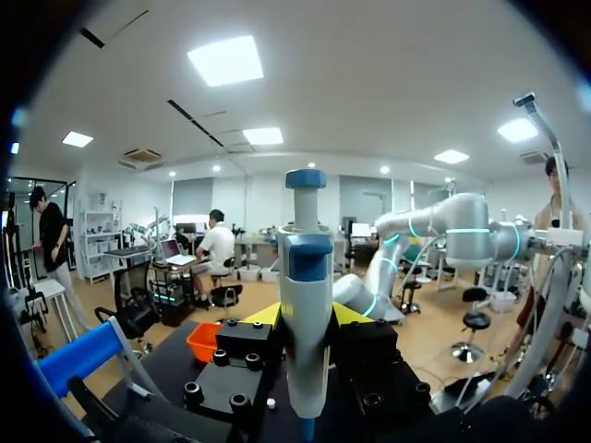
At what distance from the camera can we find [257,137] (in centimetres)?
298.0

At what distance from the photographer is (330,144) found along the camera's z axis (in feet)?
11.136

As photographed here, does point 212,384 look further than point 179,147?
No

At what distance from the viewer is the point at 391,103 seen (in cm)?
182.5

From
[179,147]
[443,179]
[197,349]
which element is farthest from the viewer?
[443,179]

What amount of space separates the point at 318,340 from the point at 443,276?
15.328 ft

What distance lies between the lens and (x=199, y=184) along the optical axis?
4995mm

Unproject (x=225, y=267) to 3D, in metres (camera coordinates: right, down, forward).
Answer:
(-1.094, 0.496, 2.520)

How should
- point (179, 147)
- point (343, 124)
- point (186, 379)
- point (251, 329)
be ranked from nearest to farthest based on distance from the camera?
point (251, 329) → point (186, 379) → point (343, 124) → point (179, 147)

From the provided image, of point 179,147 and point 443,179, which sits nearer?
point 179,147

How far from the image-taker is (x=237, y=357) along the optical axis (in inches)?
2.58

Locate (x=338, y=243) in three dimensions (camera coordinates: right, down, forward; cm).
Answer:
(84.5, 30.6, 496.3)

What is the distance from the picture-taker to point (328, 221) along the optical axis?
5.263 m

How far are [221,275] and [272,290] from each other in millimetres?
1072

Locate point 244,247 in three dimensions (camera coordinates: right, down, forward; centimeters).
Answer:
(-132.9, 36.2, 412.9)

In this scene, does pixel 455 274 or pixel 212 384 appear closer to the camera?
pixel 212 384

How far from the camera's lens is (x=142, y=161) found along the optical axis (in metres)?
3.084

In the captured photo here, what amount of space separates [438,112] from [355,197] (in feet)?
11.939

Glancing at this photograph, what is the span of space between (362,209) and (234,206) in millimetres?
3543

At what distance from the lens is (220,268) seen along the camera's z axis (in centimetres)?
247.7

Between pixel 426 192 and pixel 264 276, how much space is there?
524.4 cm

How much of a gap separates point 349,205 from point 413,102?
12.119 feet

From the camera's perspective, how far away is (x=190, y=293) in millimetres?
2401
